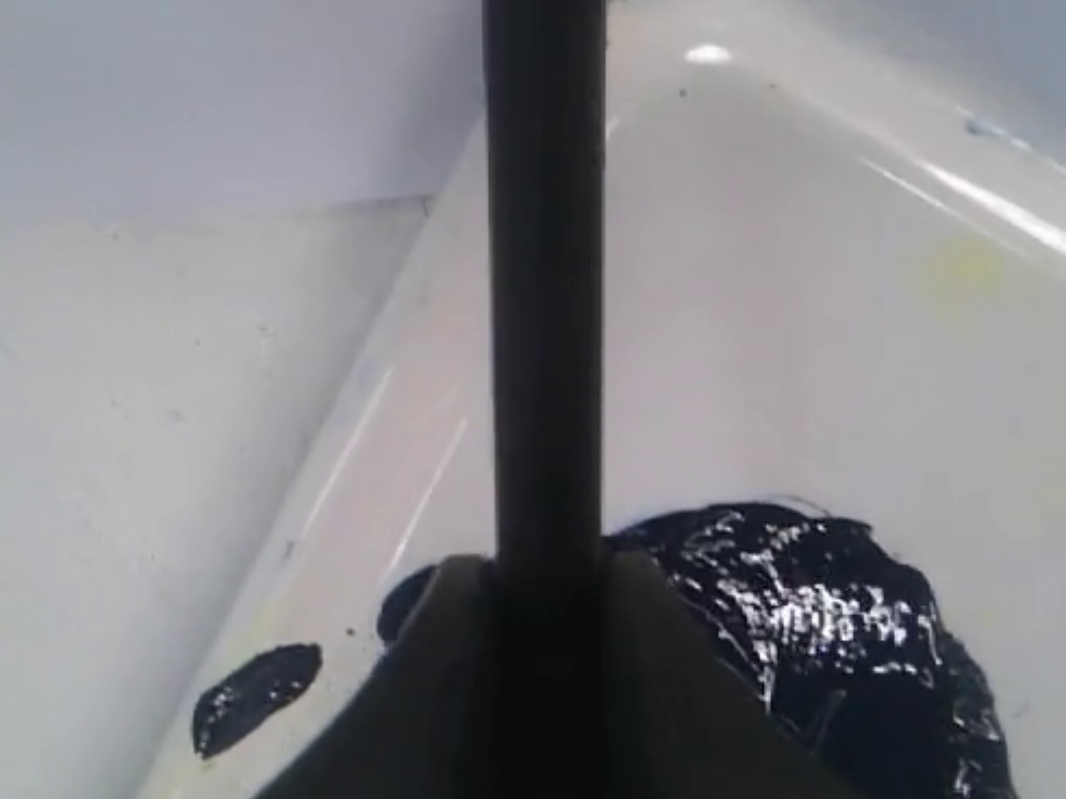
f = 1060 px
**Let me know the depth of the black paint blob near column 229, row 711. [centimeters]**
The camera is 18.3 cm from the black paint blob near column 229, row 711.

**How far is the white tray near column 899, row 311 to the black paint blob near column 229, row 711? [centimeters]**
It comes to 12.9 cm.

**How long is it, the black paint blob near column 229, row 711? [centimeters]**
That's around 2.6 cm.

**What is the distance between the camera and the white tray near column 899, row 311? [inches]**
6.5 in from the camera.

